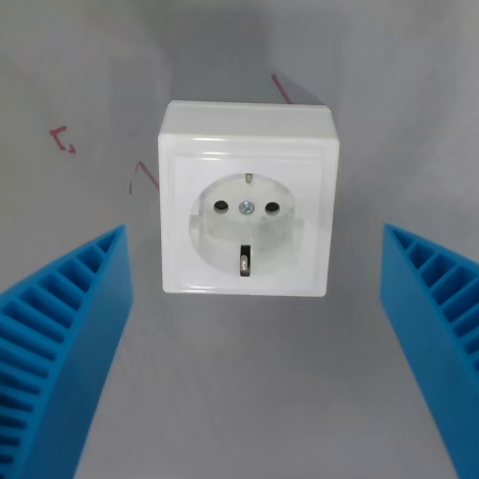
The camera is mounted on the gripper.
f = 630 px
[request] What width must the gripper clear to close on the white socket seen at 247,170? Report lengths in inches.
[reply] ~2 in
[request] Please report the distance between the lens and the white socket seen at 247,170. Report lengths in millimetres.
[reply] ~213 mm
